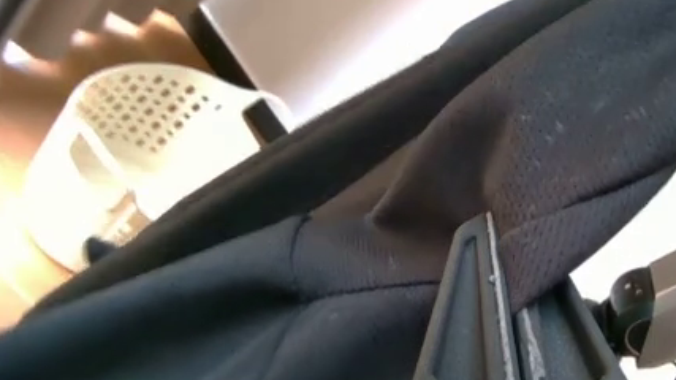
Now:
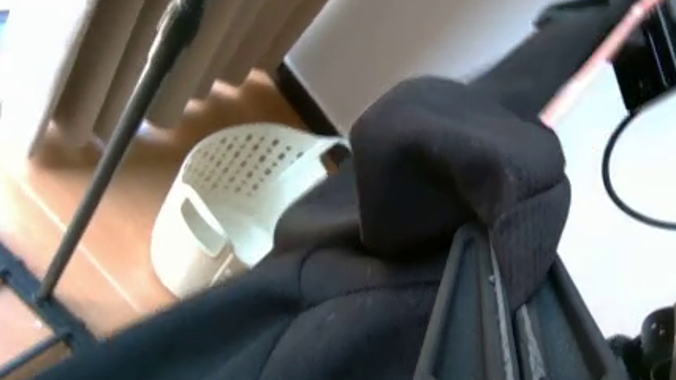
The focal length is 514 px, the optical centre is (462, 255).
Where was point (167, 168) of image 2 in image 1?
[47, 105]
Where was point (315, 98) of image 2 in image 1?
[234, 54]
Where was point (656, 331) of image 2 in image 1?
[631, 291]
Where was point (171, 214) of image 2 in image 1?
[54, 153]
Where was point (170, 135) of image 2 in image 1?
[51, 68]
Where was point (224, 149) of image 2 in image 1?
[125, 90]
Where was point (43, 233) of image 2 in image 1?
out of view
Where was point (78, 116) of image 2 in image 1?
out of view
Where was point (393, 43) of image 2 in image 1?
[328, 1]
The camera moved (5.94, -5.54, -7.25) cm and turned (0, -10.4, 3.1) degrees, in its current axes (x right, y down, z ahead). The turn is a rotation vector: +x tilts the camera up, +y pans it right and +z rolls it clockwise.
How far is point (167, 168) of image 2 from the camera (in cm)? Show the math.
Match in image 1: (47, 105)
Lens distortion: too large to triangulate
Estimated depth: about 139.1 cm
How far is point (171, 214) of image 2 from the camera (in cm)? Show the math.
Match in image 1: (54, 153)
Lens distortion: too large to triangulate
Estimated depth: about 103.3 cm
